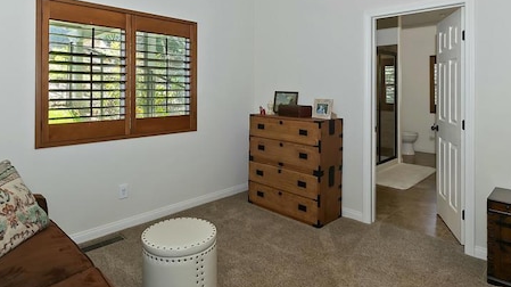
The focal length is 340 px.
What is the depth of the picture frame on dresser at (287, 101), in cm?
389.6
